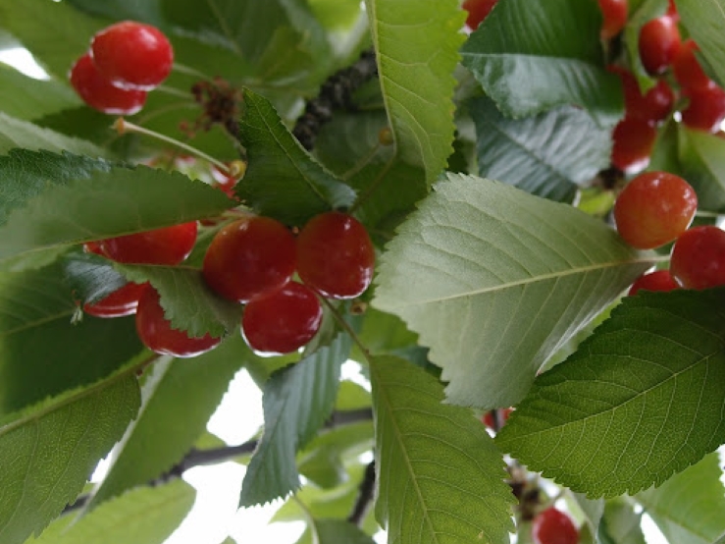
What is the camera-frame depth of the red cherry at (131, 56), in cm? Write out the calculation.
Edges: (90, 54), (174, 54)
Real size parallel to the image plane ≈ 2.4 cm
Size in the image = 174 - 90 = 84 px
Focal length ≈ 1260 px
Distance = focal length · real size / size in the image = 1260 · 2.4 / 84 = 36.0 cm
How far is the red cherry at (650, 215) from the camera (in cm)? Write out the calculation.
Edges: (613, 211), (696, 210)
Real size parallel to the image plane ≈ 2.0 cm
Size in the image = √((696 - 613)² + (211 - 210)²) = 83 px
Distance = focal length · real size / size in the image = 1260 · 2.0 / 83 = 30.4 cm
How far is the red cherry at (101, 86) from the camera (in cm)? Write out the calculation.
Edges: (72, 67), (139, 111)
Real size parallel to the image plane ≈ 2.4 cm
Size in the image = √((139 - 72)² + (111 - 67)²) = 80 px
Distance = focal length · real size / size in the image = 1260 · 2.4 / 80 = 37.8 cm
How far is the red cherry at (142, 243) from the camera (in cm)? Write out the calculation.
Edges: (103, 253), (198, 233)
Real size parallel to the image plane ≈ 2.2 cm
Size in the image = √((198 - 103)² + (253 - 233)²) = 97 px
Distance = focal length · real size / size in the image = 1260 · 2.2 / 97 = 28.6 cm
